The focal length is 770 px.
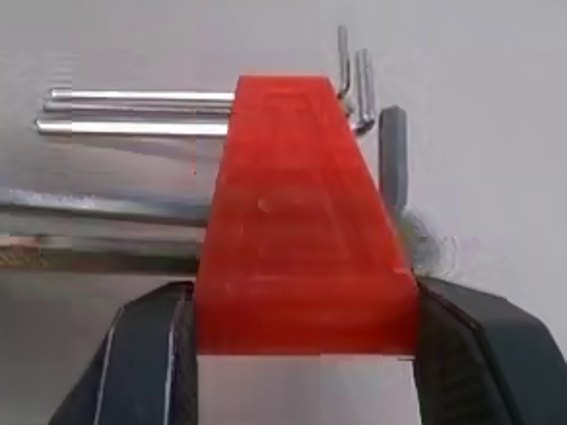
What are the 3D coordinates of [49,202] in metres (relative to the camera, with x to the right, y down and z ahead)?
(-0.033, -0.001, 0.106)

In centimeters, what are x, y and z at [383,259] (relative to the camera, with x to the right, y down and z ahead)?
(1.2, 0.6, 9.7)

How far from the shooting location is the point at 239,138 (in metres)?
0.114

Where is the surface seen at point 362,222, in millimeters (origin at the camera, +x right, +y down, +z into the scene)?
(10, 1, 102)

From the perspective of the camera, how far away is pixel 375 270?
0.311ft

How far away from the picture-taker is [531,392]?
0.229 ft

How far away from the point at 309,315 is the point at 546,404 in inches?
1.21

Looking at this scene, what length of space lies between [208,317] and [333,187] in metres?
0.028

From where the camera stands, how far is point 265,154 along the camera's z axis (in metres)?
0.112

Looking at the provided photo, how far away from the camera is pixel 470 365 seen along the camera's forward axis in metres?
0.076

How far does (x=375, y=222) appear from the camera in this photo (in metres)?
0.102

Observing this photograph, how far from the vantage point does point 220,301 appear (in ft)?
0.294

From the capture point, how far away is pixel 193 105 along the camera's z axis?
0.432 ft

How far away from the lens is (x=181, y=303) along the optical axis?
84 mm

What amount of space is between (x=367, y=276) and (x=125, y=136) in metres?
0.049
